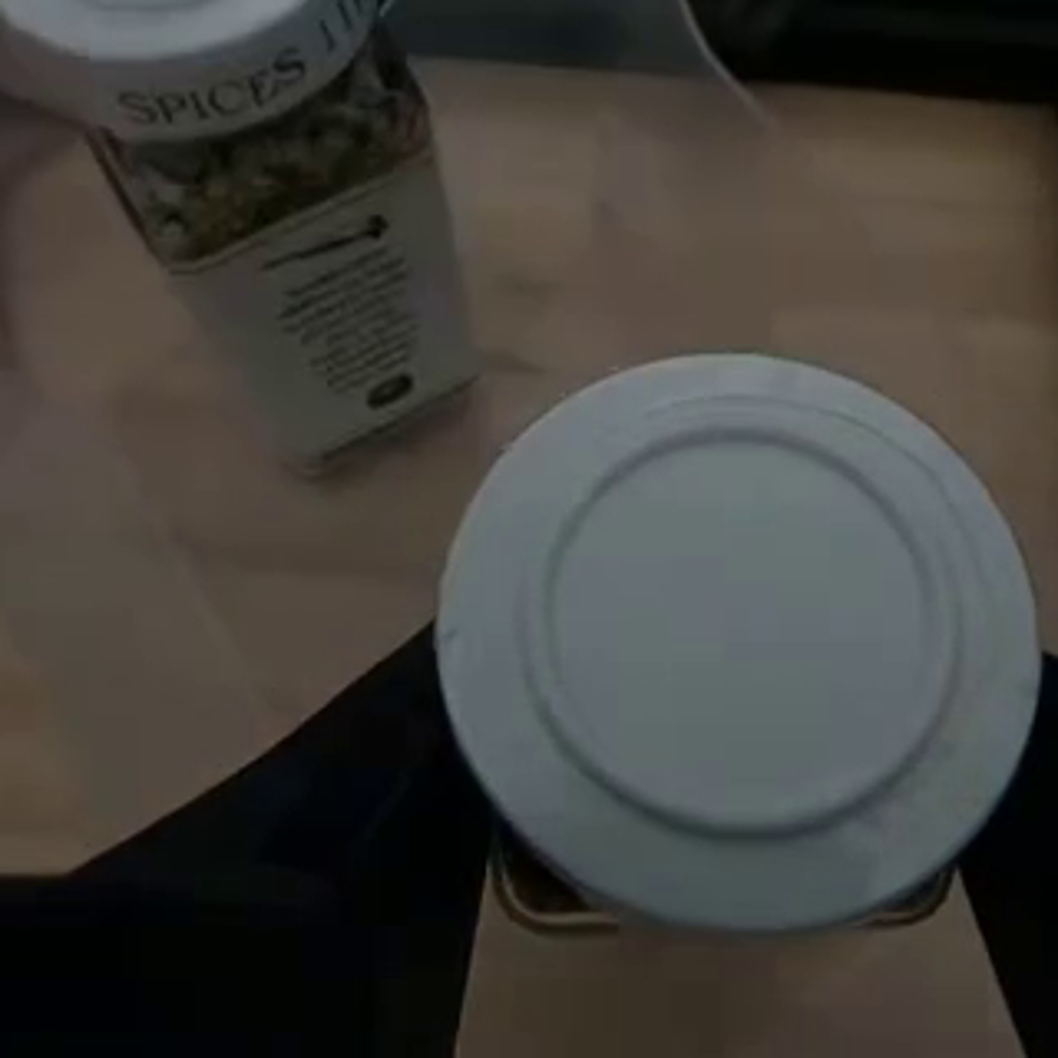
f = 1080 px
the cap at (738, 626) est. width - 1.8 inches.
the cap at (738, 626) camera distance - 3.1 inches.
